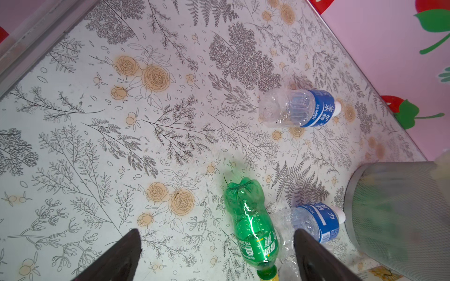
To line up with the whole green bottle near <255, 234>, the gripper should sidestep right.
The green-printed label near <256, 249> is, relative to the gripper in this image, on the right.
